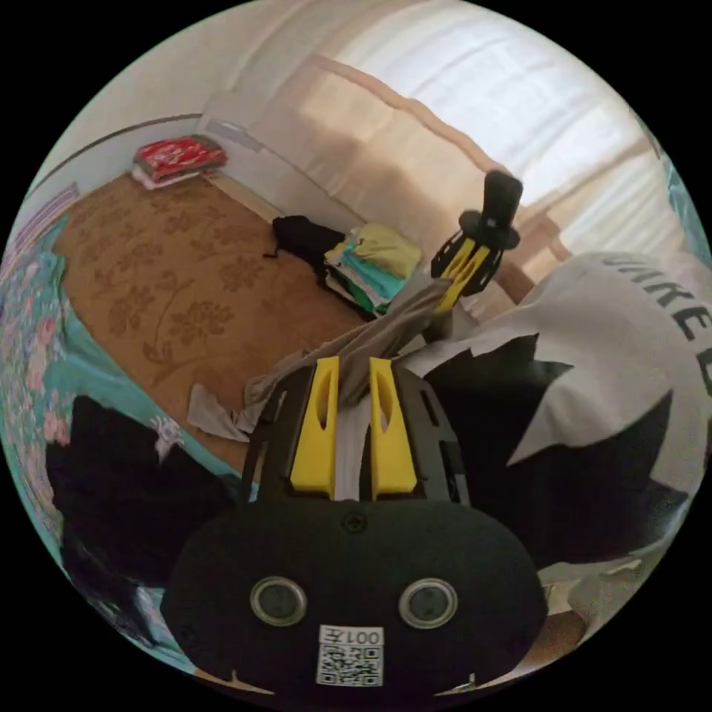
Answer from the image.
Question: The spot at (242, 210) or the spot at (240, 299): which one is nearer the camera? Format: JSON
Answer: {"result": "spot at (240, 299)"}

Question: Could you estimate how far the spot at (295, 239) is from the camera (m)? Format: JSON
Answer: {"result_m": 0.958}

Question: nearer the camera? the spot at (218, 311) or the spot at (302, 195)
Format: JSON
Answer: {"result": "spot at (218, 311)"}

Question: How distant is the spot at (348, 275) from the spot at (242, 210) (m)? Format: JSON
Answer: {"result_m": 0.807}

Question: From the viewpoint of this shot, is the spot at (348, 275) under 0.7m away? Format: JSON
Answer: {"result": false}

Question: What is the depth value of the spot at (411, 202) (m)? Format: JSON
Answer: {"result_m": 0.873}

